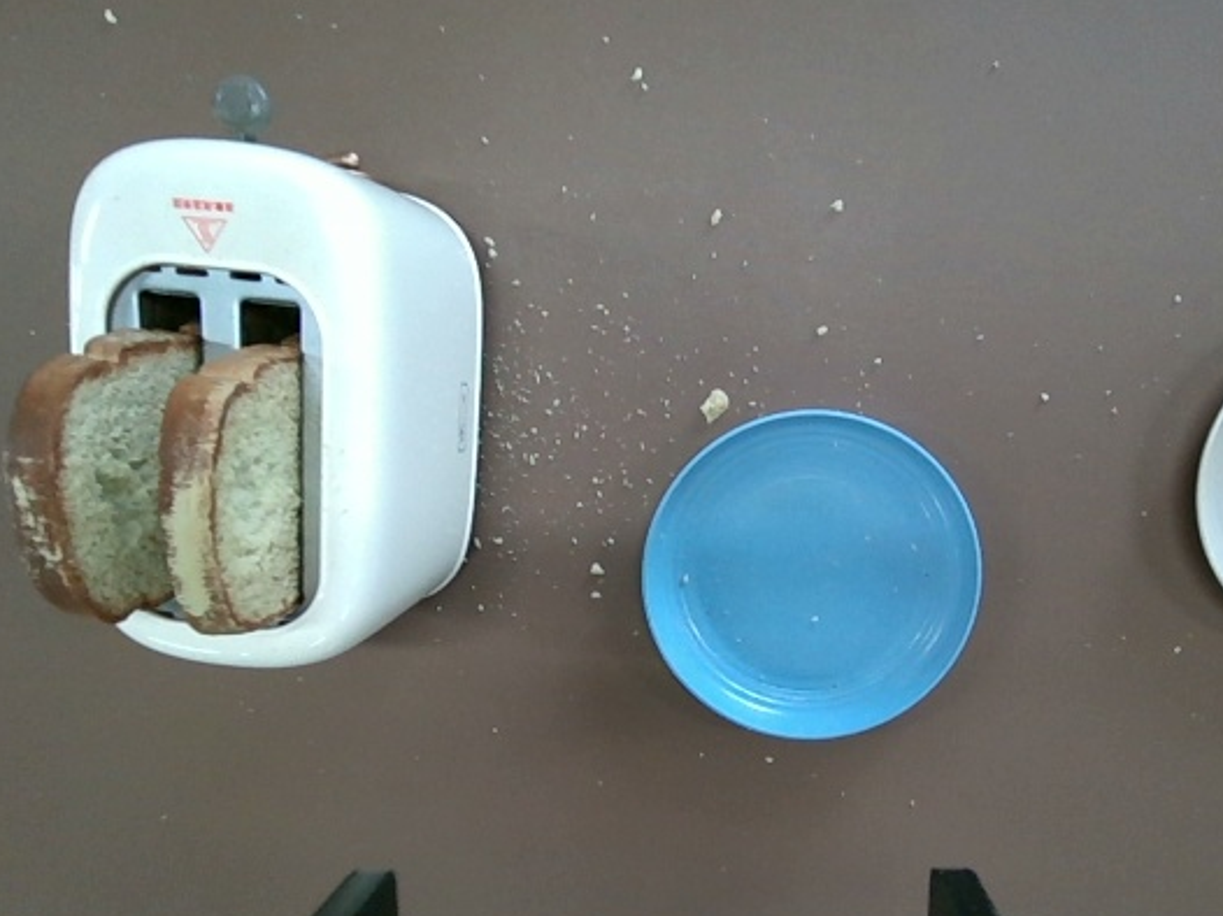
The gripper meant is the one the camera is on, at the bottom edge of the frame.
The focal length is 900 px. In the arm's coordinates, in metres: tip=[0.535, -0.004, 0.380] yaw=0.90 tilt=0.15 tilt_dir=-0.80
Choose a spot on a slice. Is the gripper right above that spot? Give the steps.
Slice: pixel (89, 412)
Where the gripper would land: (718, 504)
Gap right in the picture ≈ -0.218 m
Gap up in the picture ≈ 0.075 m
Picture right, in the arm's axes = (cos(yaw), sin(yaw)) = (cos(0.90), sin(0.90)) = (0.622, 0.783)
Picture up, in the arm's axes = (-sin(yaw), cos(yaw)) = (-0.783, 0.622)
Move = gap right × picture right + gap up × picture up = -0.218 × (0.622, 0.783) + 0.075 × (-0.783, 0.622) = (-0.194, -0.124) m
New position = tip + move = (0.535, -0.004) + (-0.194, -0.124) = (0.341, -0.128) m
Distance to move = √((-0.194)² + (-0.124)²) = 0.230 m
Lined up (within 0.02 m)? 0.230 ≥ 0.02, so no
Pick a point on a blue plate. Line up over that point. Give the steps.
Blue plate: pixel (812, 552)
Where the gripper would land: (718, 504)
Gap right in the picture ≈ 0.056 m
Gap up in the picture ≈ -0.030 m
Picture right, in the arm's axes = (cos(yaw), sin(yaw)) = (cos(0.90), sin(0.90)) = (0.622, 0.783)
Picture up, in the arm's axes = (-sin(yaw), cos(yaw)) = (-0.783, 0.622)
Move = gap right × picture right + gap up × picture up = 0.056 × (0.622, 0.783) + (-0.030) × (-0.783, 0.622) = (0.058, 0.025) m
New position = tip + move = (0.535, -0.004) + (0.058, 0.025) = (0.593, 0.021) m
Distance to move = √(0.058² + 0.025²) = 0.063 m
Already lined up (within 0.02 m)? 0.063 ≥ 0.02, so no
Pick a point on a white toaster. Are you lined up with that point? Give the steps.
White toaster: pixel (259, 242)
Where the gripper would land: (718, 504)
Gap right in the picture ≈ -0.178 m
Gap up in the picture ≈ 0.137 m
Picture right, in the arm's axes = (cos(yaw), sin(yaw)) = (cos(0.90), sin(0.90)) = (0.622, 0.783)
Picture up, in the arm's axes = (-sin(yaw), cos(yaw)) = (-0.783, 0.622)
Move = gap right × picture right + gap up × picture up = -0.178 × (0.622, 0.783) + 0.137 × (-0.783, 0.622) = (-0.218, -0.054) m
New position = tip + move = (0.535, -0.004) + (-0.218, -0.054) = (0.317, -0.058) m
Distance to move = √((-0.218)² + (-0.054)²) = 0.225 m
Lined up (within 0.02 m)? 0.225 ≥ 0.02, so no
